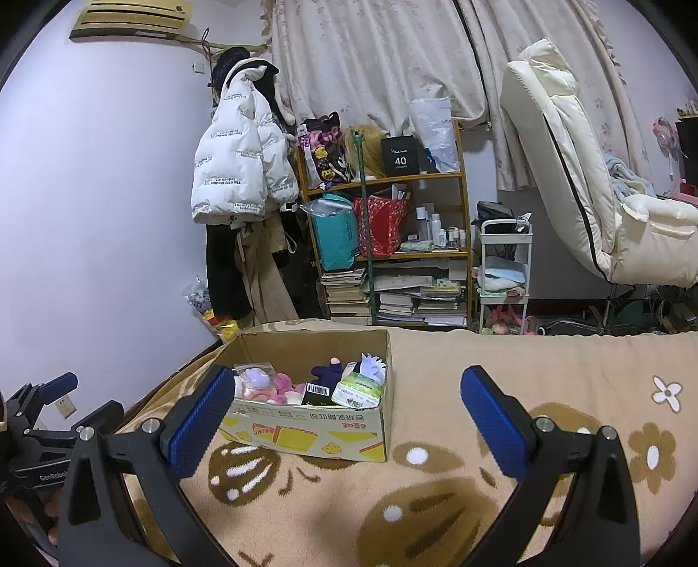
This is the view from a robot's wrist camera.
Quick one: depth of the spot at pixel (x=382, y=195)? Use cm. Looks like 106 centimetres.
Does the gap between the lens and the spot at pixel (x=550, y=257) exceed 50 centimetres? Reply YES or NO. YES
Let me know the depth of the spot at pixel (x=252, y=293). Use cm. I'd say 122 centimetres.
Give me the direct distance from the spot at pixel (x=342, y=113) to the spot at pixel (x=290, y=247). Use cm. I get 72 centimetres.
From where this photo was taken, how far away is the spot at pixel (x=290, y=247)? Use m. 1.29 metres or so.
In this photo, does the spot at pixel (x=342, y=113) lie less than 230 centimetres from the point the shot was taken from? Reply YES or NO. YES
